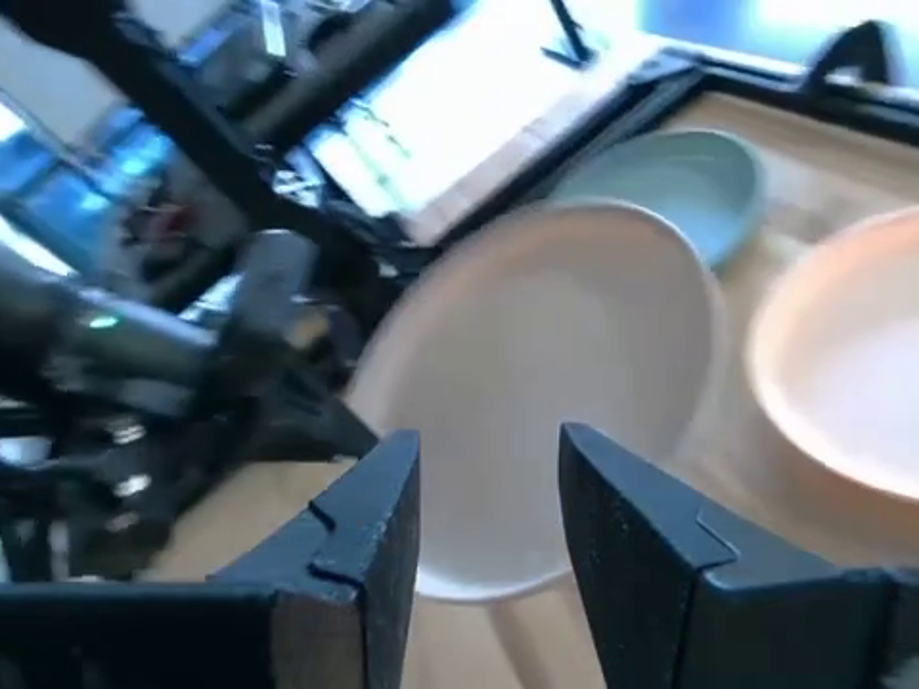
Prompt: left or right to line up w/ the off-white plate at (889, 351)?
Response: Right

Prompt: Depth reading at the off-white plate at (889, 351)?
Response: 344 millimetres

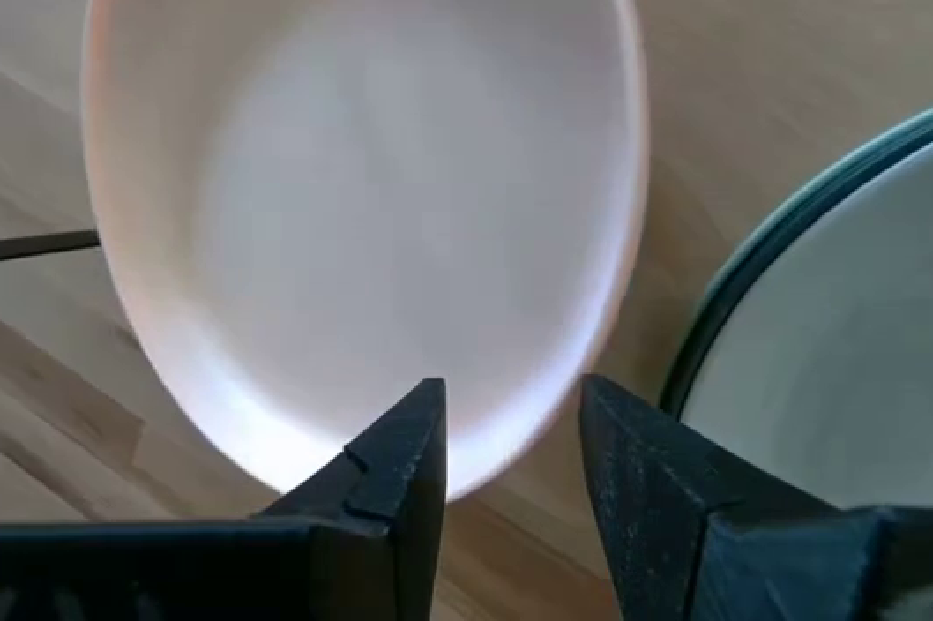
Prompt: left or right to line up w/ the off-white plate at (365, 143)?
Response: Left

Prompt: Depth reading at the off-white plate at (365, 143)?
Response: 180 millimetres

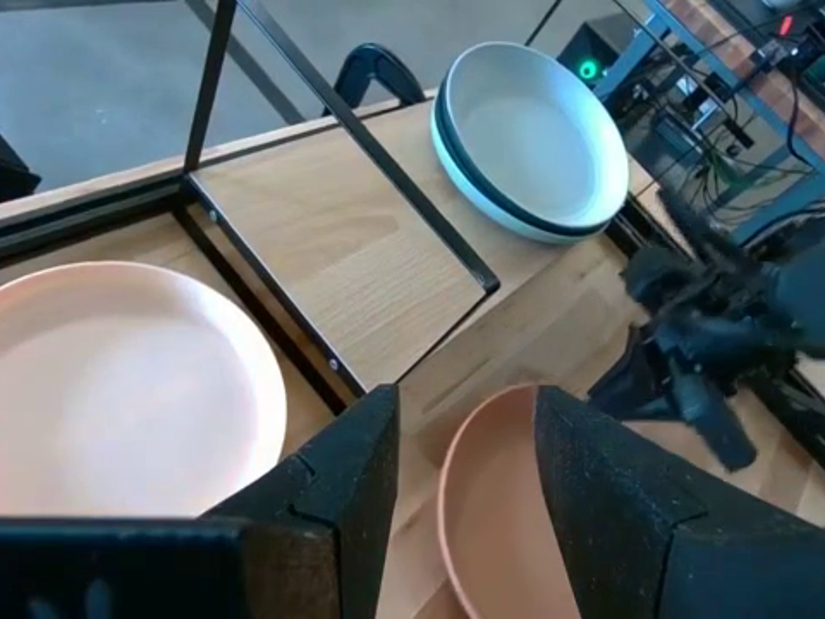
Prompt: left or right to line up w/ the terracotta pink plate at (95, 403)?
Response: Left

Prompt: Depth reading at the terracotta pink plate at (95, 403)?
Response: 320 millimetres

